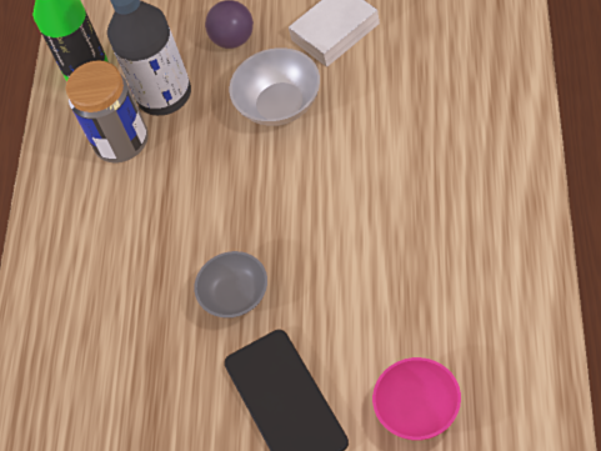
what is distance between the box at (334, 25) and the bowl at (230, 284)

0.34 meters

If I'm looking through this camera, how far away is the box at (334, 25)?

1.38 meters

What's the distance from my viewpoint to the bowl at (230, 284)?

1.25 meters

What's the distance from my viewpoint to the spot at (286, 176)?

1.32 meters

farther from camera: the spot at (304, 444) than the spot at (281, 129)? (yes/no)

no

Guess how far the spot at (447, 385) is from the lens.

1.15 meters

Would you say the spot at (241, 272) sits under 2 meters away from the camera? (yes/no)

yes

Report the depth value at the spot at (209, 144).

1.35 meters

